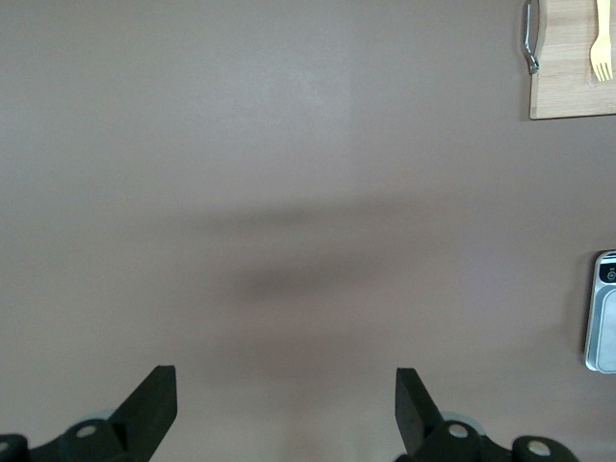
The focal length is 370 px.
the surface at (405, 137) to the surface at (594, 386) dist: 54.0 centimetres
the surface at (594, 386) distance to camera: 63.1 centimetres
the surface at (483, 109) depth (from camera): 51.2 centimetres
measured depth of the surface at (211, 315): 57.4 centimetres
